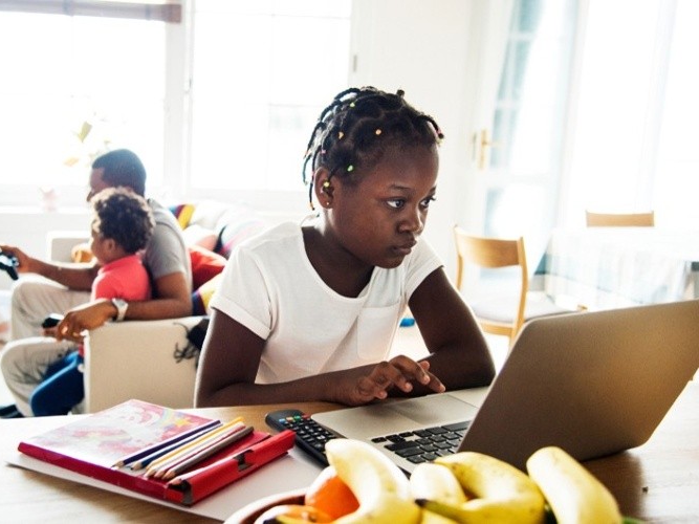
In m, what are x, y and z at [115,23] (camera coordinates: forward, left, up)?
(4.15, 1.28, 1.30)

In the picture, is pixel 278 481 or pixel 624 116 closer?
pixel 278 481

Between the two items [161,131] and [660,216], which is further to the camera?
[660,216]

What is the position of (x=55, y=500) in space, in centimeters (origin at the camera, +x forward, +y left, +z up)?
(74, 29, -23)

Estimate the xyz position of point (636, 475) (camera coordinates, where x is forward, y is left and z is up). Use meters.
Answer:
(0.86, -0.33, -0.24)

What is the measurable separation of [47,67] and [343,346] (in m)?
3.42

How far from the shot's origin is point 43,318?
277 centimetres

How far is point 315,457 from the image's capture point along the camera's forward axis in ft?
2.79

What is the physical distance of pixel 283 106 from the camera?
439 centimetres

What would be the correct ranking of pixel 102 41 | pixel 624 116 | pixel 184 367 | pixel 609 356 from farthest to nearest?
pixel 624 116
pixel 102 41
pixel 184 367
pixel 609 356

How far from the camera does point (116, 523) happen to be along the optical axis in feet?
2.30

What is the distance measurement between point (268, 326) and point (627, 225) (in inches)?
112

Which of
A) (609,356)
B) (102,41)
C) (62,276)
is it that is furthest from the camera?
(102,41)

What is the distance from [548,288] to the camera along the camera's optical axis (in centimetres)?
308

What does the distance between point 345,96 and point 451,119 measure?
315 cm

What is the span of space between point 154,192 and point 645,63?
319cm

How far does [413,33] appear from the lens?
4287 millimetres

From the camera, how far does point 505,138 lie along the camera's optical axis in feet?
14.5

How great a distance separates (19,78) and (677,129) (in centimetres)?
412

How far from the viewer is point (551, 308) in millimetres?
3048

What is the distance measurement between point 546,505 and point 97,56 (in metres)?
4.18

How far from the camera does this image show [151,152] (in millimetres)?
4327

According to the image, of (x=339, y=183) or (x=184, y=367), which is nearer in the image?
(x=339, y=183)
